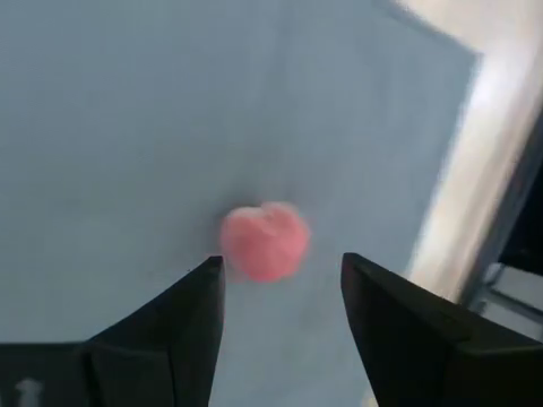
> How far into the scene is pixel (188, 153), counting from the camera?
14.0 cm
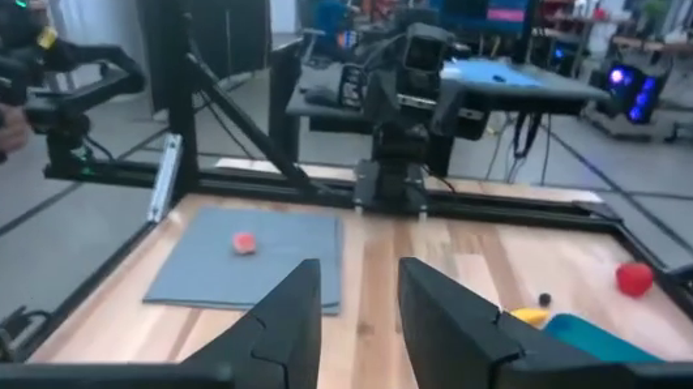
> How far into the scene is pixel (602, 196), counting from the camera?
294.4 cm
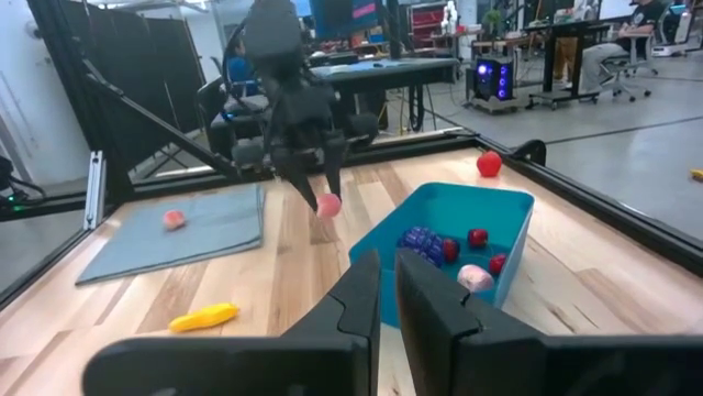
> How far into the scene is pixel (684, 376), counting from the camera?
3.5 cm
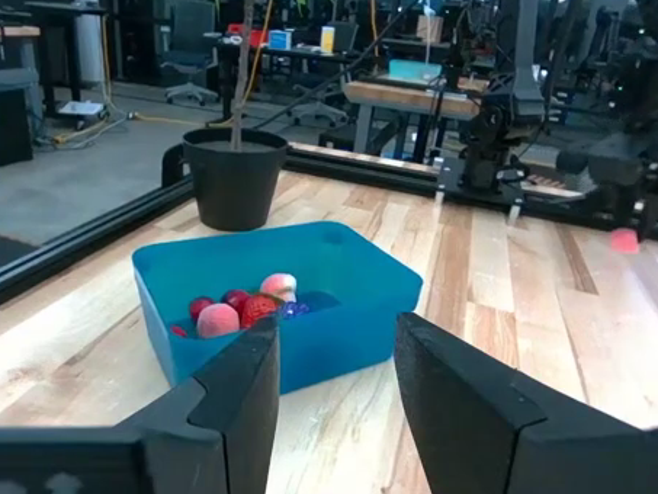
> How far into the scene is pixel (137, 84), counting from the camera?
515.8 cm
